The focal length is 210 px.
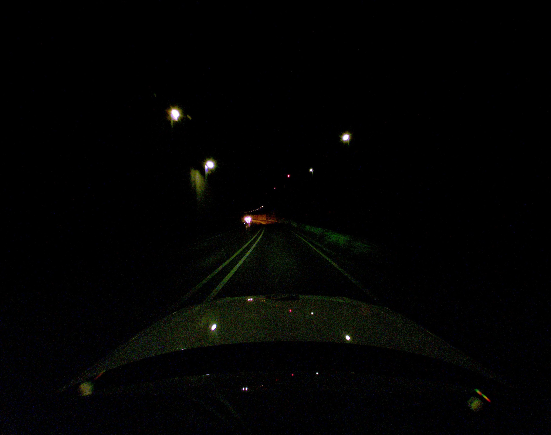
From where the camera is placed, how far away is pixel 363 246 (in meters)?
6.54

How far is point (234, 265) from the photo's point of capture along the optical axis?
6277 millimetres

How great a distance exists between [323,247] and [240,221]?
36495 mm

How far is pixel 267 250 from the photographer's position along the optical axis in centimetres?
920

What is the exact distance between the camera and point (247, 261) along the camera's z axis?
22.5 ft

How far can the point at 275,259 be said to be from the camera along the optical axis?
733cm

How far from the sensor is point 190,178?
17.2 m

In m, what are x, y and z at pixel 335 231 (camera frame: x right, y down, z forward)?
(2.64, 0.73, 9.77)

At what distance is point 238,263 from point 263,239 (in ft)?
23.3

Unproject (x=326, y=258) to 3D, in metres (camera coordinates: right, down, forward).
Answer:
(1.69, 1.50, 7.35)

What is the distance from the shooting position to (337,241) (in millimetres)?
9113

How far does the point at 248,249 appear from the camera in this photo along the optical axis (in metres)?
9.62

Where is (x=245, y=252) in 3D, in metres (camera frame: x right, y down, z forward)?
(-1.45, 1.51, 8.77)

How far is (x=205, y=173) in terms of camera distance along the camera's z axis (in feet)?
69.6
